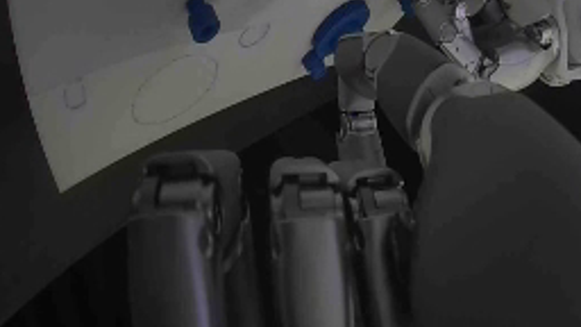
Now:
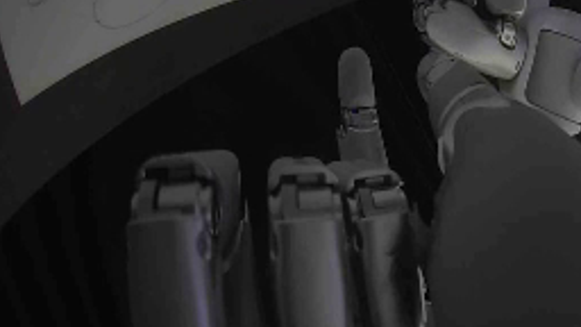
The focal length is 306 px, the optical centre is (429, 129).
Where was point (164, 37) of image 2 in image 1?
[199, 128]
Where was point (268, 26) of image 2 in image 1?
[298, 109]
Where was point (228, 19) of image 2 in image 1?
[259, 108]
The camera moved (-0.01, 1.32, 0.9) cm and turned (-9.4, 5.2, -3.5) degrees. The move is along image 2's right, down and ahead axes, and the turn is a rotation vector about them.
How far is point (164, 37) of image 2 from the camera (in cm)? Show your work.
Same point in image 1: (199, 128)
Lens distortion: too large to triangulate
Estimated depth ≈ 20.5 cm
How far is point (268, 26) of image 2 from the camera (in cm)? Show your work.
Same point in image 1: (298, 109)
Lens distortion: too large to triangulate
Estimated depth ≈ 39.4 cm
